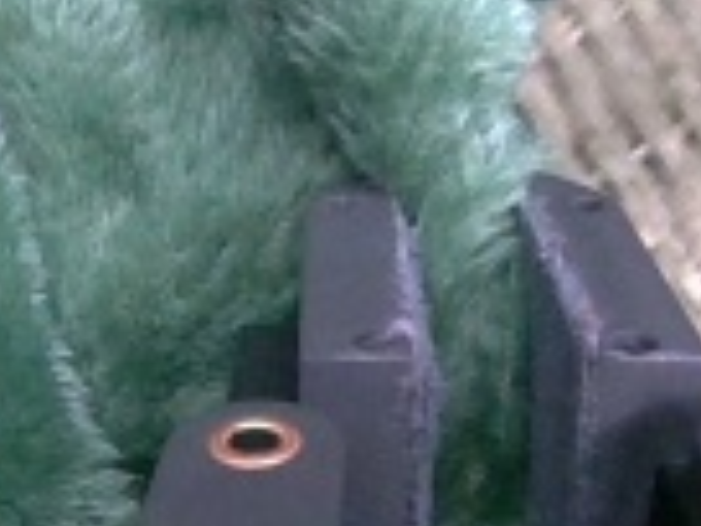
I want to know how far the fuzzy green cloth located at (x=115, y=64) is from the camera. Answer in millimeters. Tell me briefly. -> I'd estimate 112 mm.
Need depth of the spot at (x=384, y=260) from the camera. Answer in millimeters. Tell me briefly. -> It's 91 mm away.
When you look at this photo, can you tell me which of the two, the spot at (x=213, y=167) or the spot at (x=641, y=7), is positioned farther away from the camera that took it? Tell me briefly. -> The spot at (x=641, y=7) lies farther out.
Depth reading at the spot at (x=234, y=260)? Answer in millimeters. Tell me briefly. -> The depth is 109 mm.
Camera-to-spot at (x=213, y=38) range? Answer in millimeters. Tell me briefly. -> Roughly 113 mm from the viewpoint.
The spot at (x=48, y=203) — depth? Answer in millimeters. Tell me briefly. -> 111 mm.
